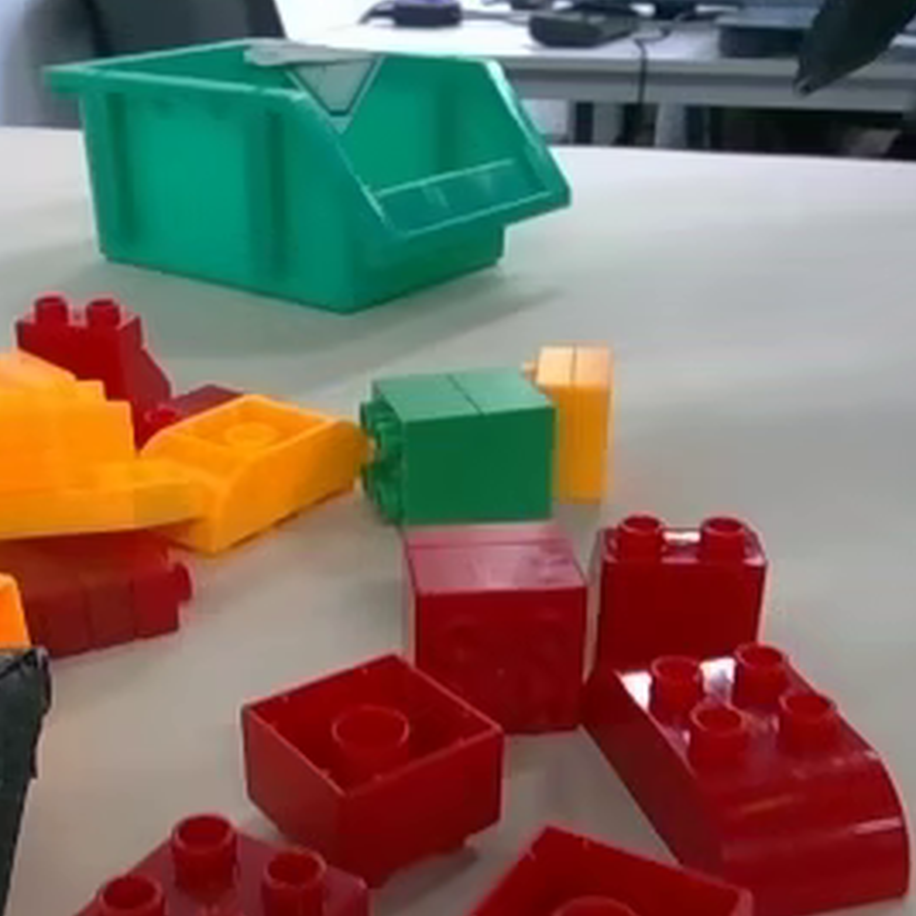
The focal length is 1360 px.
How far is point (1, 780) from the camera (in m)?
0.093
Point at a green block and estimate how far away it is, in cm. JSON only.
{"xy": [464, 440], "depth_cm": 31.0}
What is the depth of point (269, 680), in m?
0.269
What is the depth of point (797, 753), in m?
0.214
